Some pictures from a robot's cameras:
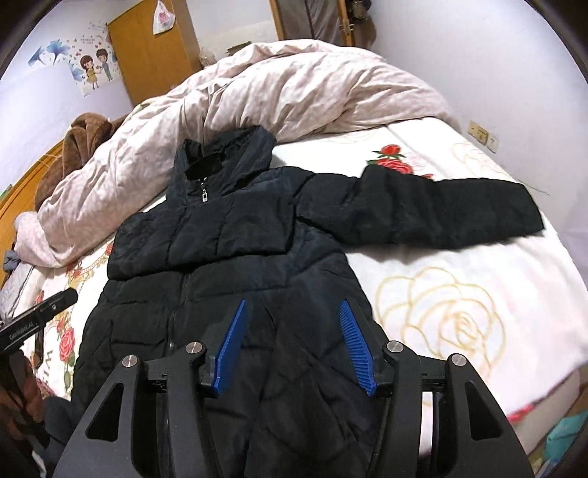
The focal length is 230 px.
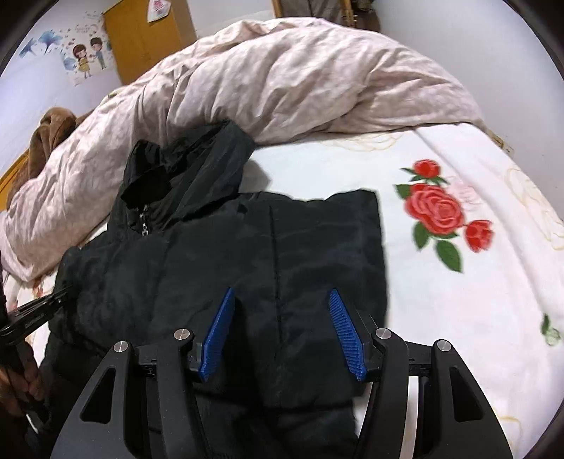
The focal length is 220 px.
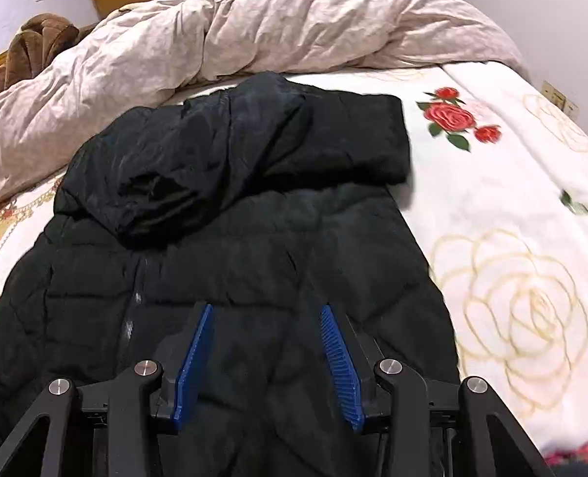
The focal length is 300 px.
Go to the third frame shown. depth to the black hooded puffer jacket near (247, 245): 10.2 inches
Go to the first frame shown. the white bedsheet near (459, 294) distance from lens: 9.1 inches
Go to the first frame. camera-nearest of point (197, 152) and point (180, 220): Point (180, 220)
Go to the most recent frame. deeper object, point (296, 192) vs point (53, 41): Point (53, 41)
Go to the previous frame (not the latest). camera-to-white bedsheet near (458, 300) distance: 6.1 inches
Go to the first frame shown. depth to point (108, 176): 18.0 inches
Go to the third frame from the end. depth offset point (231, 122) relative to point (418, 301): 11.8 inches
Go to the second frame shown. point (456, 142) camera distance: 10.7 inches
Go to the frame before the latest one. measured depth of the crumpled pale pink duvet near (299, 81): 12.6 inches
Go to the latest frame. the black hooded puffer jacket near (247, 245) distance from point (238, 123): 5.2 inches
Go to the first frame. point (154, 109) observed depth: 22.1 inches
